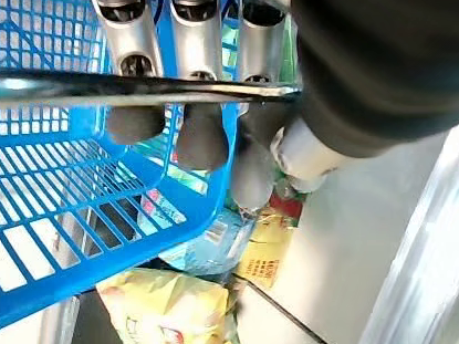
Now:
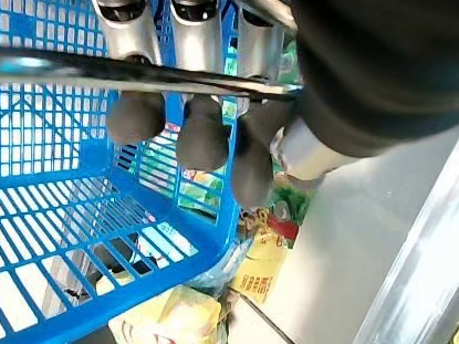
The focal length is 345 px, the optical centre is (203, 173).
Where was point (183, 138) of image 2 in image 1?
on the gripper
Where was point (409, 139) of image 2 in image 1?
on the gripper
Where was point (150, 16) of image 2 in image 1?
on the gripper
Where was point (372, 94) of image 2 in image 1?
on the gripper
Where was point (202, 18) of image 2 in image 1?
on the gripper
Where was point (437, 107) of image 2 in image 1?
on the gripper
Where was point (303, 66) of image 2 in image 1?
on the gripper
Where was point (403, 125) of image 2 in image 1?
on the gripper
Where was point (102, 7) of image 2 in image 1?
on the gripper
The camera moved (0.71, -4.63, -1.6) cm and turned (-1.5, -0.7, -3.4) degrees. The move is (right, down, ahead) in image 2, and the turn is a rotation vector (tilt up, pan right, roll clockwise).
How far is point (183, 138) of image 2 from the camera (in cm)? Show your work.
In image 1: it moves with the camera, so can't triangulate
Depth by eye ≈ 13.7 cm
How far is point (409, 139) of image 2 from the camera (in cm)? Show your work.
In image 1: it moves with the camera, so can't triangulate
Depth by eye ≈ 7.7 cm
